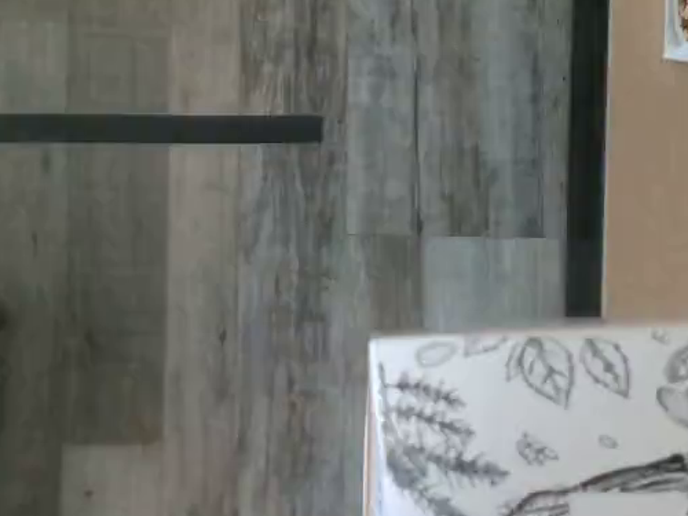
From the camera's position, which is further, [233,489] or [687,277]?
[233,489]

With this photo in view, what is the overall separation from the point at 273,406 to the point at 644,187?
0.27 meters

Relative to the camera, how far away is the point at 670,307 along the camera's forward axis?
0.49 metres

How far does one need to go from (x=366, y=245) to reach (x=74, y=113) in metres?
0.21

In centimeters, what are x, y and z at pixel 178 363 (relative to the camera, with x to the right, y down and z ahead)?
(-10.9, 7.0, 54.8)

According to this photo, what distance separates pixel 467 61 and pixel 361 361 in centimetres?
21.6

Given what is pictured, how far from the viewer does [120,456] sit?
542 mm

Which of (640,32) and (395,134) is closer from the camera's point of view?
(640,32)

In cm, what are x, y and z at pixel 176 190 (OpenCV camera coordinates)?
(-11.1, -4.5, 55.5)

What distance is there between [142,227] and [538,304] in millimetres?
271

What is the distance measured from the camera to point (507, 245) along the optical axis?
1.840ft

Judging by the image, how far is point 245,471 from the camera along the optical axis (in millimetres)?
545

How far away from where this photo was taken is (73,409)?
0.54m

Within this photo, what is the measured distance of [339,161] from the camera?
55.9 centimetres

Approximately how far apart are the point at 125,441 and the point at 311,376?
12.7 cm

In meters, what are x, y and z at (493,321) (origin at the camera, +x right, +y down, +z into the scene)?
(0.101, 0.043, 0.558)

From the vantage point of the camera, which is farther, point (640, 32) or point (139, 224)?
point (139, 224)

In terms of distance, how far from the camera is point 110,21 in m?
0.56

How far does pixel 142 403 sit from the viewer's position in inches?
21.46

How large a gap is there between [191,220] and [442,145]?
0.18 m

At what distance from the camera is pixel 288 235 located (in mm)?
555
